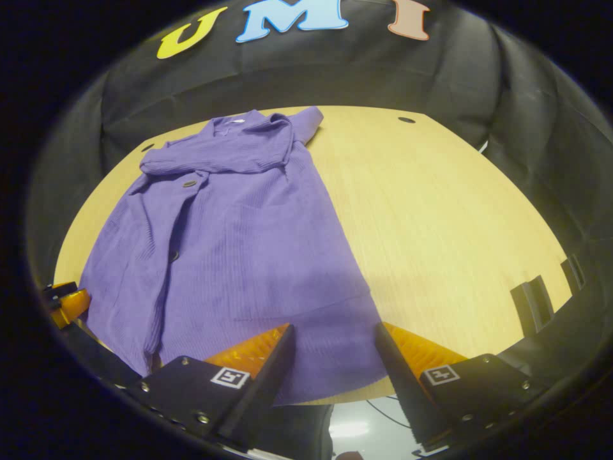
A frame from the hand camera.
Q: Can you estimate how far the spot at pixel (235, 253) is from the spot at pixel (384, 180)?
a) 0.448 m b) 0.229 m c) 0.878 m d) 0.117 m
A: b
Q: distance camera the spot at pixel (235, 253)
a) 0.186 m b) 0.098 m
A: a
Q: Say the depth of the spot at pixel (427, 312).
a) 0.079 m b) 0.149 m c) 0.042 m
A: b
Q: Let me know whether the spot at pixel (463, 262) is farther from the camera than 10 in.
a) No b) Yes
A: a
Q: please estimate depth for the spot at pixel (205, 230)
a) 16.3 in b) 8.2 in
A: b
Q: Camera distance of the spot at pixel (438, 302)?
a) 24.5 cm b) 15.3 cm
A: b
